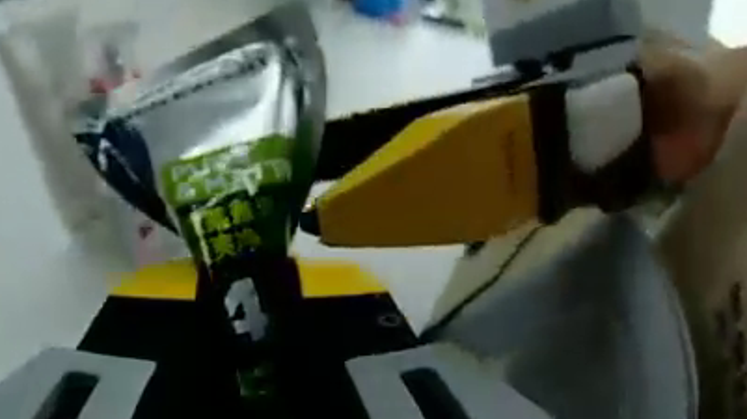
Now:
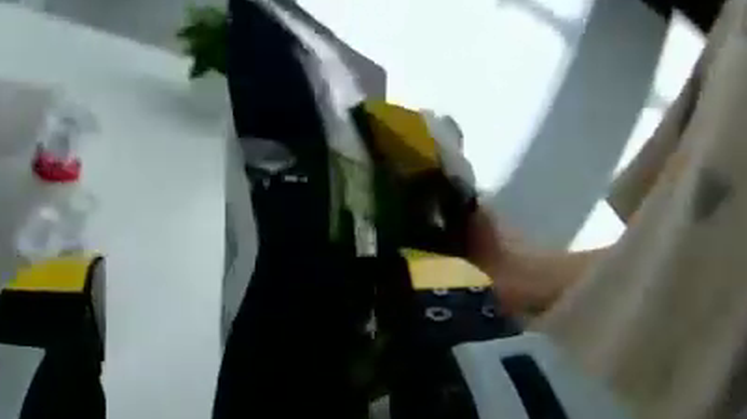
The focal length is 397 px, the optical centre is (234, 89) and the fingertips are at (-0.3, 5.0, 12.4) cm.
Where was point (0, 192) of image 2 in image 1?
[67, 140]
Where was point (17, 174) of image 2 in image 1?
[75, 114]
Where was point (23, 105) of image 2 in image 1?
[42, 40]
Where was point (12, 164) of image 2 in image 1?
[61, 108]
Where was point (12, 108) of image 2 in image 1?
[34, 55]
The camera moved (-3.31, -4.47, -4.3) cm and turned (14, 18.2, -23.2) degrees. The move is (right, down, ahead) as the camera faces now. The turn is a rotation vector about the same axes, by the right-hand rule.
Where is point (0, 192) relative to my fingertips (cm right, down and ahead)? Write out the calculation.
In image 1: (67, 140)
Lens distortion: too large to triangulate
Depth ≈ 22.8 cm
Right of the camera ≈ -15.8 cm
Down from the camera ≈ 7.0 cm
Offset = (right, down, depth) - fingertips = (-15.8, 7.0, 22.8) - (-0.3, 5.0, 12.4) = (-15.5, 2.0, 10.4) cm
Would closing now pinch that exact spot? no
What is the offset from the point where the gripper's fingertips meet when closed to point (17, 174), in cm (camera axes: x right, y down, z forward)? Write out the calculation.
In image 1: (75, 114)
Lens distortion: too large to triangulate
Depth ≈ 23.6 cm
Right of the camera ≈ -14.7 cm
Down from the camera ≈ 5.7 cm
Offset = (right, down, depth) - fingertips = (-14.7, 5.7, 23.6) - (-0.3, 5.0, 12.4) = (-14.4, 0.7, 11.2) cm
Would closing now pinch that exact spot? no
